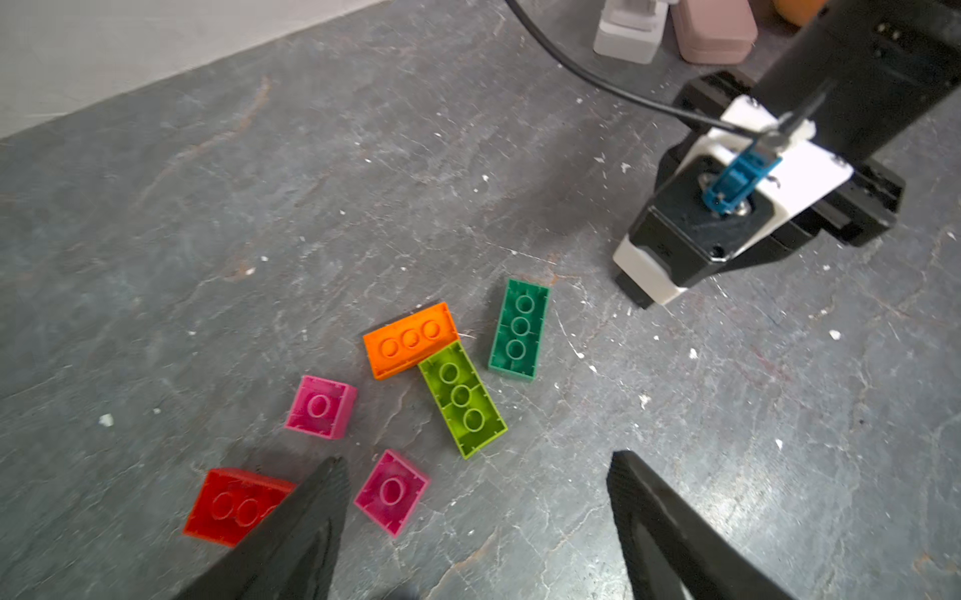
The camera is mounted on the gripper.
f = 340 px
A cursor meant for the long lime brick near (475, 423) was placed on the pink square near (325, 398) by mistake. Which direction, as seen in this photo, corrects it: left or right?
Answer:
right
If this photo were mirrored by mistake, on which side of the long lime brick near (475, 423) would the pink square near (325, 398) appear, right or left?
Answer:
right
